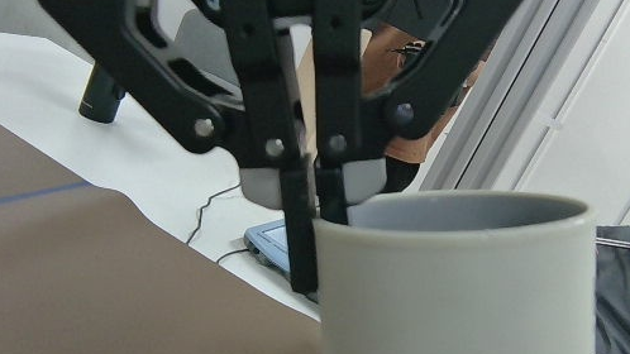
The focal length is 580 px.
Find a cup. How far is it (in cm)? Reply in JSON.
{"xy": [456, 292], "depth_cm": 12.8}
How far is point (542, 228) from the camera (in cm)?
13.0
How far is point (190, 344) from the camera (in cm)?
53.2
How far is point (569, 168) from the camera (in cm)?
236.0
